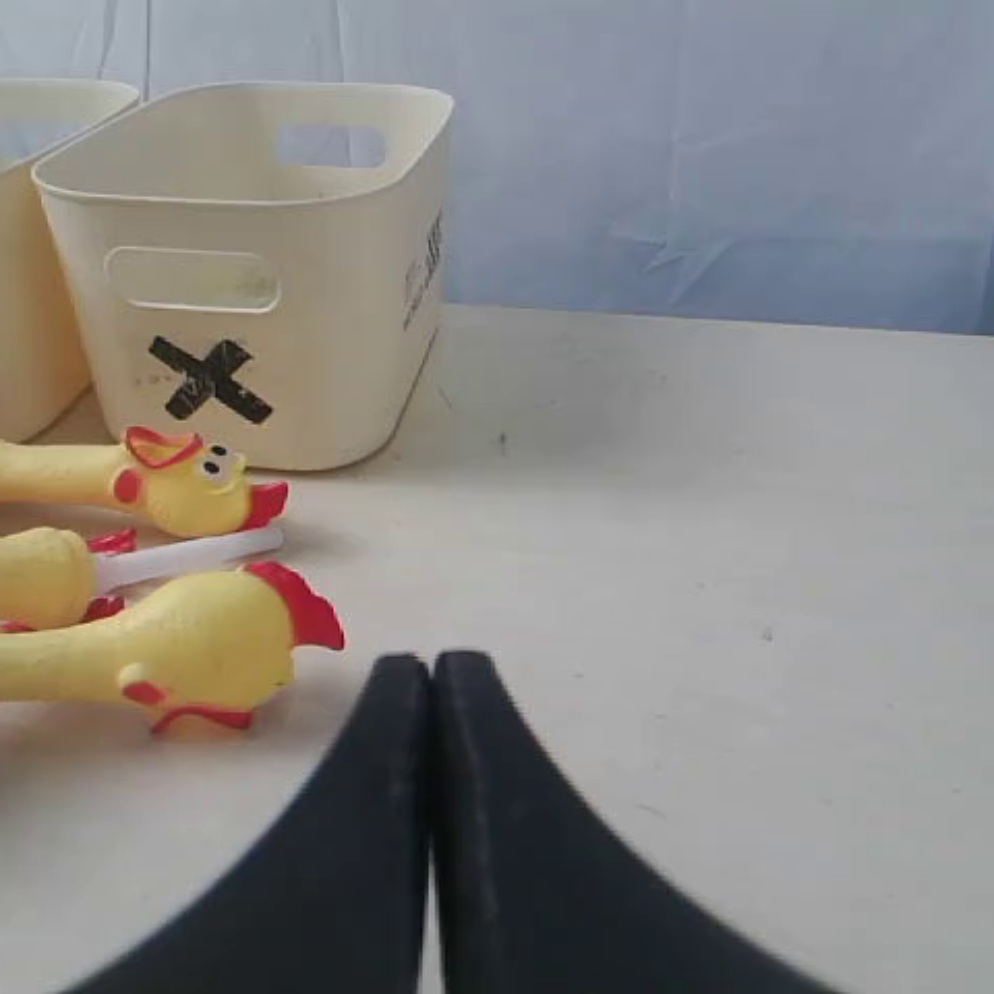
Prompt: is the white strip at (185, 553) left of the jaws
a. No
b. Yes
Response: b

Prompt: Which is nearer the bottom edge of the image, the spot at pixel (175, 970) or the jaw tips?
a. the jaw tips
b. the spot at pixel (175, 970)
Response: b

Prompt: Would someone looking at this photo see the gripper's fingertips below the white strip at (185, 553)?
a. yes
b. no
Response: a

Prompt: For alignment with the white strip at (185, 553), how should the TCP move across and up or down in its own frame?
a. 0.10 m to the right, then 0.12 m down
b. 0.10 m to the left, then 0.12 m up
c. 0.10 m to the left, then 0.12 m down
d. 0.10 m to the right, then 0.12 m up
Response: c

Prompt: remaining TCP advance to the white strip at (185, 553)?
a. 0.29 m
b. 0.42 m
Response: a

